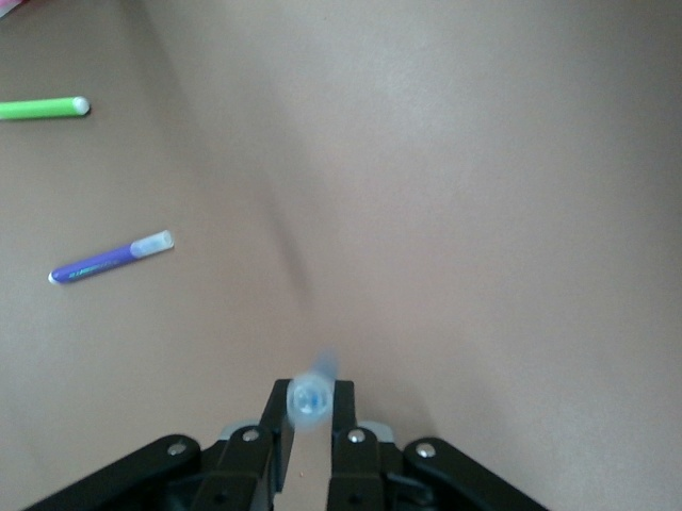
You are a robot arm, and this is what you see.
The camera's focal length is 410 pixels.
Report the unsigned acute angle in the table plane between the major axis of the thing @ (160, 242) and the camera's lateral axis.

17°

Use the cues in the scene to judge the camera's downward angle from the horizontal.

78°

